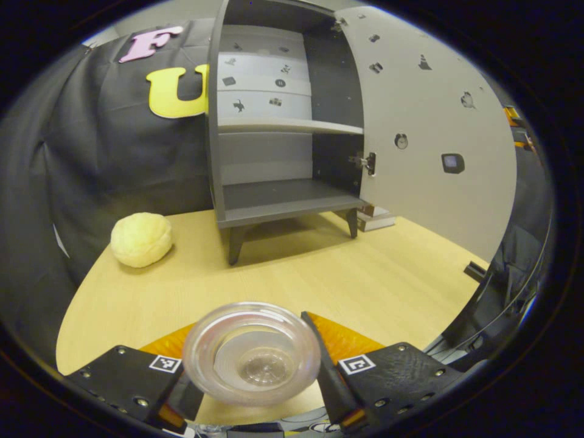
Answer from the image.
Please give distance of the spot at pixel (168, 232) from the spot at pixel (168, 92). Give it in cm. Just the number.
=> 61.9
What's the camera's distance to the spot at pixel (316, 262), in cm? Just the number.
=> 44.7
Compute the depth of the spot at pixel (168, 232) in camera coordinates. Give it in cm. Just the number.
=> 42.1
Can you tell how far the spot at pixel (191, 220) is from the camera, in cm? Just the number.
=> 64.6
